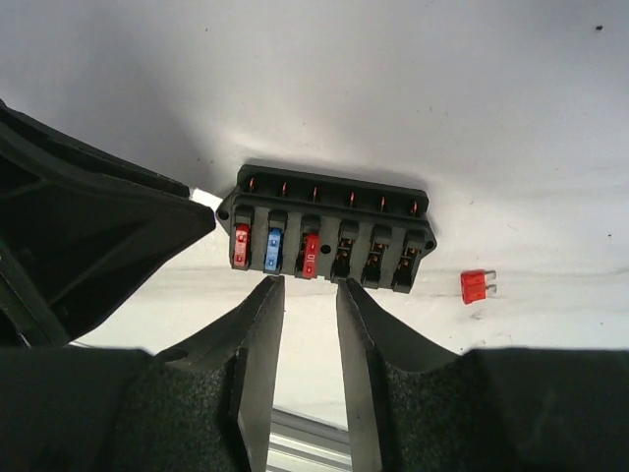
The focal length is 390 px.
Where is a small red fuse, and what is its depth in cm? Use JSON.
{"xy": [475, 289], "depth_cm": 21.4}
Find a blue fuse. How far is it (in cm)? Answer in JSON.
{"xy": [271, 263], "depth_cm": 17.1}
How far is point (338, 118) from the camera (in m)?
0.171
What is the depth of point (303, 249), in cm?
17.3
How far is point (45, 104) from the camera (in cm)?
17.6
